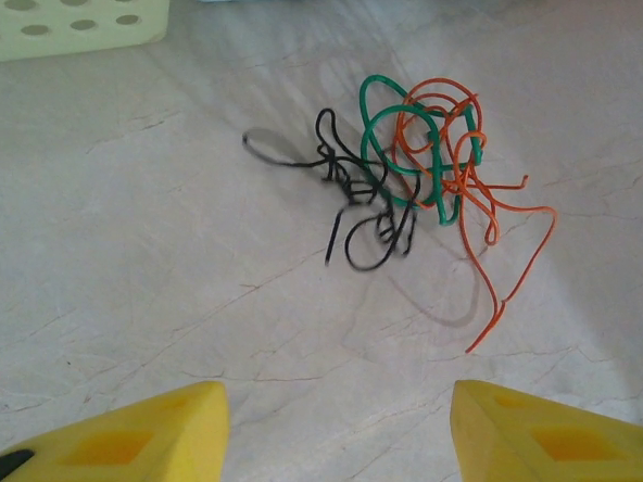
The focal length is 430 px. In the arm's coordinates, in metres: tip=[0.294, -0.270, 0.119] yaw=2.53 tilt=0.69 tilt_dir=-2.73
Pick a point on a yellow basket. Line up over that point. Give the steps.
Yellow basket: at (43, 17)
Spot straight below the gripper: (247, 350)
Error right in the image ≈ -0.074 m
Error up in the image ≈ 0.111 m
Image right, in the arm's axes = (cos(yaw), sin(yaw)) = (cos(2.53), sin(2.53)) = (-0.819, 0.574)
Image up, in the arm's axes = (-sin(yaw), cos(yaw)) = (-0.574, -0.819)
Move = error right × image right + error up × image up = -0.074 × (-0.819, 0.574) + 0.111 × (-0.574, -0.819) = (-0.003, -0.133) m
Goal = tip + move = (0.294, -0.270) + (-0.003, -0.133) = (0.291, -0.403) m
Distance to move = √((-0.003)² + (-0.133)²) = 0.133 m
Already lined up (within 0.02 m)? 0.133 ≥ 0.02, so no
